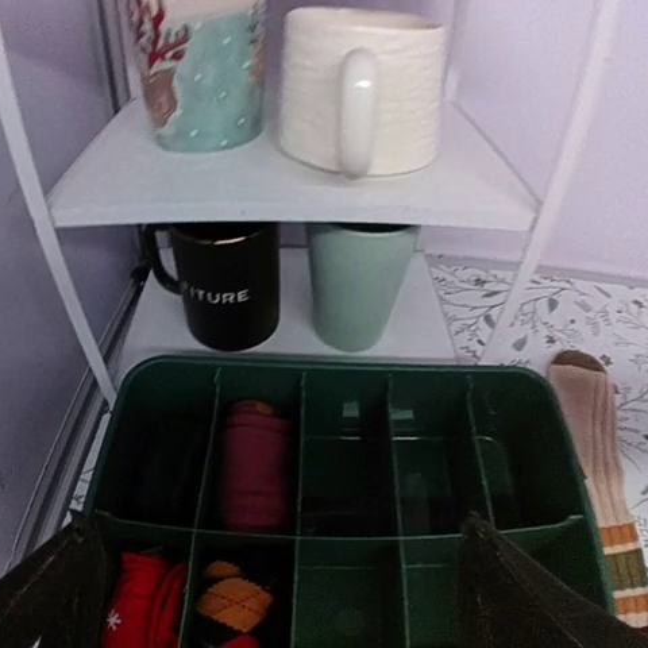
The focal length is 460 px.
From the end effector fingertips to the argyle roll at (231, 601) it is 0.167 meters.
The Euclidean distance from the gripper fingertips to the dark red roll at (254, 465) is 0.199 meters.
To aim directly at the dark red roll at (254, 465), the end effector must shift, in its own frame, down.
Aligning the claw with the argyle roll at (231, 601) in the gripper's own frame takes 0.025 meters left and 0.149 meters down.
